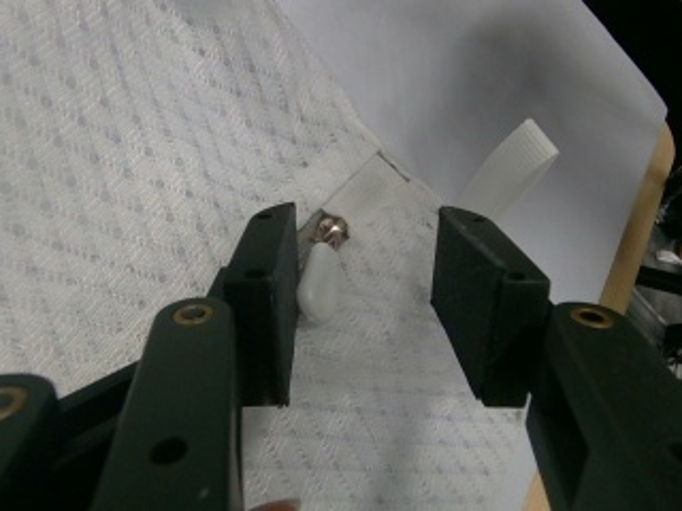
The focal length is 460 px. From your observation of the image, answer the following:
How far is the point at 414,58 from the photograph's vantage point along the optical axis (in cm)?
17.0

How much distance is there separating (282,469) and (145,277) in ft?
0.170

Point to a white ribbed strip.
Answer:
[508, 169]

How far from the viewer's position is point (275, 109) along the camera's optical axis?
5.18 inches

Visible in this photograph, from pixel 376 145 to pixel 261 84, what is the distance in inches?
1.49

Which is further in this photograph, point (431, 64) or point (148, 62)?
point (431, 64)

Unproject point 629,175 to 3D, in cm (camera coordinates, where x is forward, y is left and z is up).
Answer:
(21.7, -13.5, 3.7)

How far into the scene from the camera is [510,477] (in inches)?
5.15

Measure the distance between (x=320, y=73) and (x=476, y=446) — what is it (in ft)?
0.388

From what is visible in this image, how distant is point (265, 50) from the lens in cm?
13.5

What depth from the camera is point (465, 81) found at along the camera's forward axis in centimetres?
17.9

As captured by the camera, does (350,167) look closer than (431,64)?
Yes

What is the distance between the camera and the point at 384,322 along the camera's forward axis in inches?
4.86

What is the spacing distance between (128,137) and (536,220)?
13.9cm

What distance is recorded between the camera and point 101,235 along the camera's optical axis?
9.9 cm

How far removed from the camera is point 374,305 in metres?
0.123

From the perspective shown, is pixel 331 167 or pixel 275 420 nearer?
pixel 275 420

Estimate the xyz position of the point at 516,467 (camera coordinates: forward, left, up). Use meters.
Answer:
(0.133, -0.051, -0.061)
